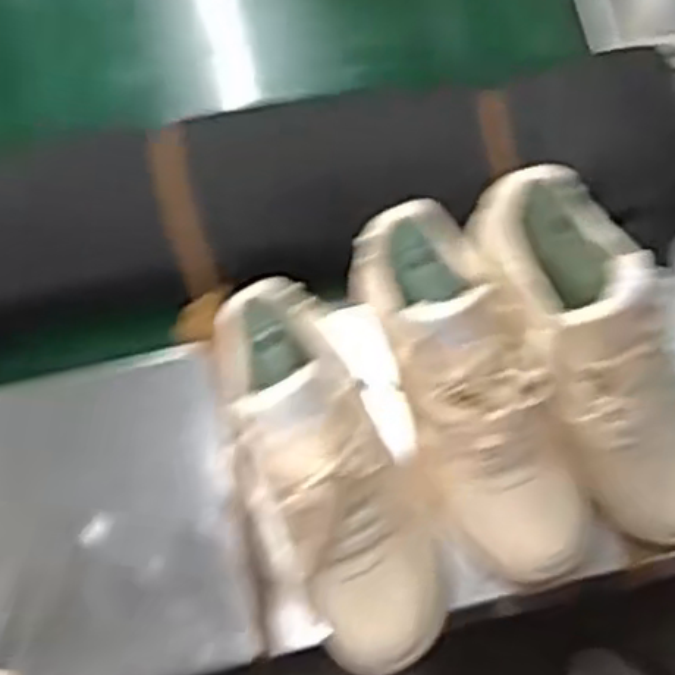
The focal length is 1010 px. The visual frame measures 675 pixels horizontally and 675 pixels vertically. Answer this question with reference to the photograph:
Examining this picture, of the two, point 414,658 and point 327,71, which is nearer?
point 414,658

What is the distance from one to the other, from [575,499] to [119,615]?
0.332 meters

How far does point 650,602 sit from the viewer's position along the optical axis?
131.4 cm

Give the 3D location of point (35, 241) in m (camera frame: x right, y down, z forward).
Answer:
(-0.245, -0.077, 0.880)

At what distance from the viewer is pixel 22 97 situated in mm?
869

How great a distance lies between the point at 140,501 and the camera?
2.434 feet

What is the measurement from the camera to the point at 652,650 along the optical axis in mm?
1300

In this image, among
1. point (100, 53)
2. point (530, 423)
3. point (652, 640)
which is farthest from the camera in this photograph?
point (652, 640)

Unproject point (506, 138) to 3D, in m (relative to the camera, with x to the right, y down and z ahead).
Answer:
(0.127, -0.148, 0.752)

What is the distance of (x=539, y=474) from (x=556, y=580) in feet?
0.276

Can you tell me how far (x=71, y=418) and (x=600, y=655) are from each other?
33.85 inches

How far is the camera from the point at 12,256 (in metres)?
0.867

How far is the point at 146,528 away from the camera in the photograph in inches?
29.02

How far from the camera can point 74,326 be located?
89.7cm

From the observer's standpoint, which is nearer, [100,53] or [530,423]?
[530,423]

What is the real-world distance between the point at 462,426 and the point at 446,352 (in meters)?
0.050

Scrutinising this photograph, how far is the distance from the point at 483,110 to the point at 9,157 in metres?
0.384

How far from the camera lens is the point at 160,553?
2.393 ft

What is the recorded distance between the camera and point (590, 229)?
649mm

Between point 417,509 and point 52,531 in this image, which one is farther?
point 52,531

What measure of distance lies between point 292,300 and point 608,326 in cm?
21.1

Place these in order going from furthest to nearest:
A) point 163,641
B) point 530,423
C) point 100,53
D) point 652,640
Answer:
point 652,640
point 100,53
point 163,641
point 530,423

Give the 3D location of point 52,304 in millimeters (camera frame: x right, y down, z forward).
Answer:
(-237, -26, 892)
